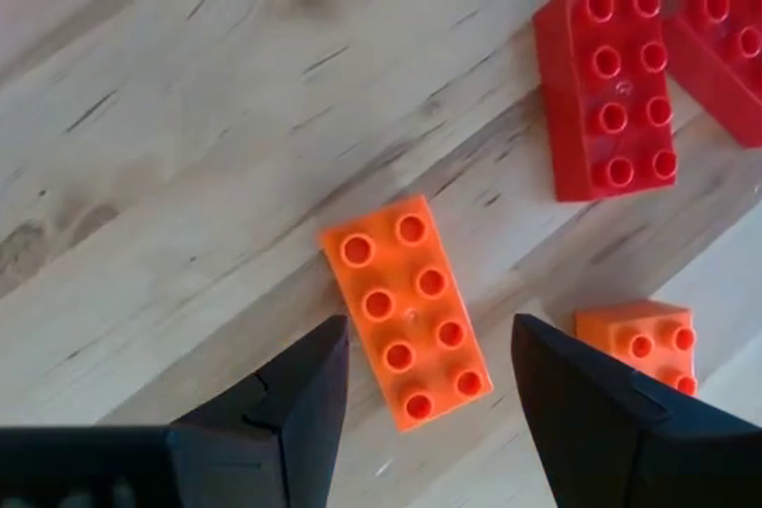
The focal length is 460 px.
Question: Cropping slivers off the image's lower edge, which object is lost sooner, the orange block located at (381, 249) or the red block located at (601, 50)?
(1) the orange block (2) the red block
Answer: 1

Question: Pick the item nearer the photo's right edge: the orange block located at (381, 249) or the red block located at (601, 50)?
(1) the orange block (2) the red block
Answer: 2

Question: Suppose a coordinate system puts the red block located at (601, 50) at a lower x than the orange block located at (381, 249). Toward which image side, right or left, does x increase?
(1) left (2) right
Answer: 1

